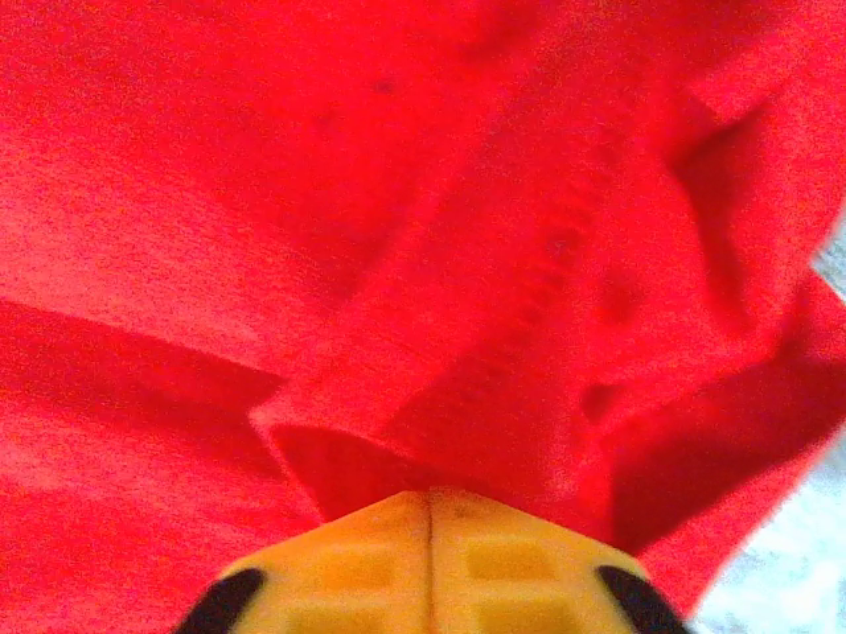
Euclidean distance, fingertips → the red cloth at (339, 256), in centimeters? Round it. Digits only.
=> 5
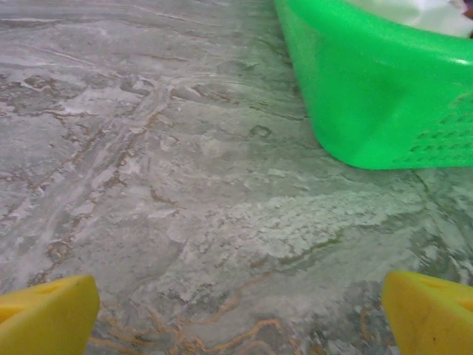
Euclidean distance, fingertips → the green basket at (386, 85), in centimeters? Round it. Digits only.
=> 9
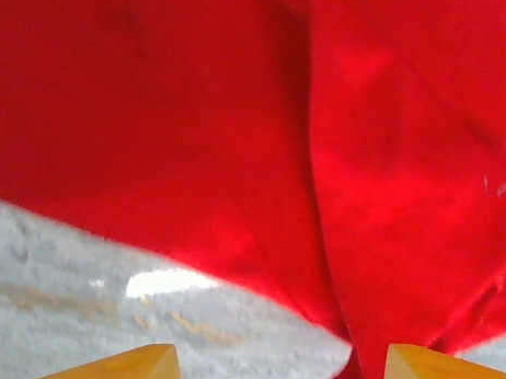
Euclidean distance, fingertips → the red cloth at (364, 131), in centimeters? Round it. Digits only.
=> 9
